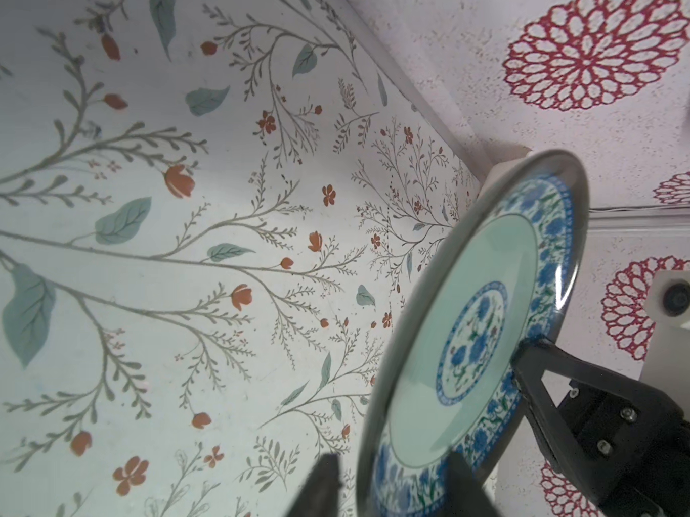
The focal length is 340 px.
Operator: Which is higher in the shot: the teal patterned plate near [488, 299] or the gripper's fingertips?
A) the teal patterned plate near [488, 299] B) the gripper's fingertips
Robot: A
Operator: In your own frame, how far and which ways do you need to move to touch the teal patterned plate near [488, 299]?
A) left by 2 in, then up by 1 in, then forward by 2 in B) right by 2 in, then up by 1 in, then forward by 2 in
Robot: B
